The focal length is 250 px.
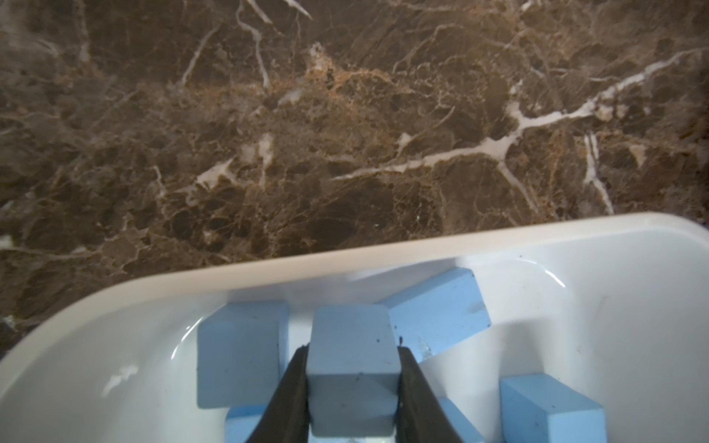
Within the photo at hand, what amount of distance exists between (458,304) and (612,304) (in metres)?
0.08

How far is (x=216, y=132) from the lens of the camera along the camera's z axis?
5.08 inches

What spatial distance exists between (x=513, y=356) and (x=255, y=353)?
0.448ft

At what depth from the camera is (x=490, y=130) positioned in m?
0.15

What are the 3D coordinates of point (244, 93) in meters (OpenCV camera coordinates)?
(-0.058, -0.064, 0.132)

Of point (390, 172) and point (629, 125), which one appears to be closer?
point (390, 172)

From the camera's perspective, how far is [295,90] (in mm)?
136

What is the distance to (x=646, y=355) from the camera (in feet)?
0.38

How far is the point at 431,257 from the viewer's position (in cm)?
7.0

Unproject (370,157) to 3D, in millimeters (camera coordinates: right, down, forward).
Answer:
(10, -33, 139)

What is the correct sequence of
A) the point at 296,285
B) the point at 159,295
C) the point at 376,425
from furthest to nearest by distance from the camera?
the point at 296,285 > the point at 376,425 > the point at 159,295

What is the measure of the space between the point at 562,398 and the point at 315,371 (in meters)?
0.12

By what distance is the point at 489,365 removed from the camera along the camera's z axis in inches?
5.37

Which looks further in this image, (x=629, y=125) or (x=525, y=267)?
(x=629, y=125)

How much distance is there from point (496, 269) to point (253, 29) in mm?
184

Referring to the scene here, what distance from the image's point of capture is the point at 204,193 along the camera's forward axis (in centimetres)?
12.6

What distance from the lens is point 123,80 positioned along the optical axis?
125 millimetres
